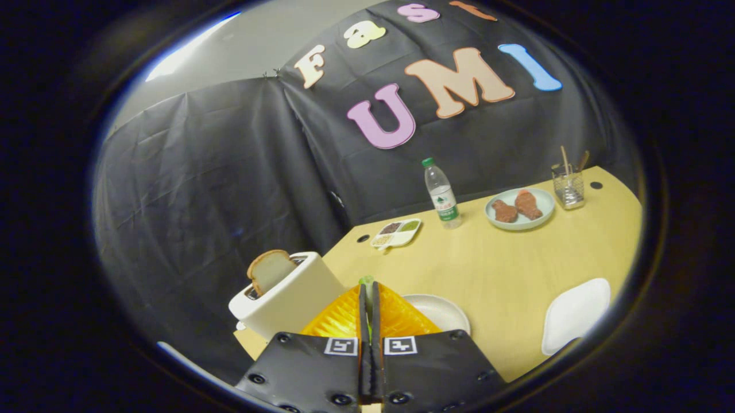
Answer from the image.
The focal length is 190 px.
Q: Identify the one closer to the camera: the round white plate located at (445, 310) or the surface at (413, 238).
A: the round white plate located at (445, 310)
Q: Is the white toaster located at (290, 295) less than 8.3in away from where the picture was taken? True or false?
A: false
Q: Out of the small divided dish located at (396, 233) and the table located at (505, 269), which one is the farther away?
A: the small divided dish
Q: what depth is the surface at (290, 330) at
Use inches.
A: approx. 9.4in
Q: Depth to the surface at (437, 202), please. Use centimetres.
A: approx. 51.9cm
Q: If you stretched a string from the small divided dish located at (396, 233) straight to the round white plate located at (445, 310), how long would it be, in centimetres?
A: approx. 40.2cm
